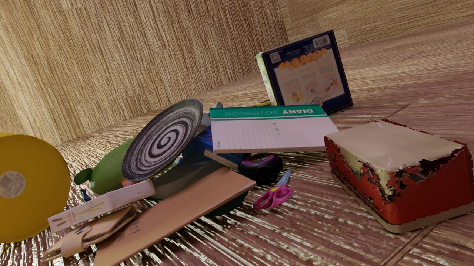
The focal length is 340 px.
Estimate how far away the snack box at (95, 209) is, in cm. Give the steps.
Endpoints: (49, 225), (153, 185)
Actual size ≈ 17.1 cm
Size in the image = sqrt((153 - 49)^2 + (225 - 185)^2) = 111 px
Depth = focal length * actual size / size in the image = 340 * 17.1 / 111 = 52.4 cm
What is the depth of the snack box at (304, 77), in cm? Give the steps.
Endpoints: (266, 91), (343, 66)
Actual size ≈ 18.0 cm
Size in the image = sqrt((343 - 266)^2 + (91 - 66)^2) = 81 px
Depth = focal length * actual size / size in the image = 340 * 18.0 / 81 = 75.6 cm
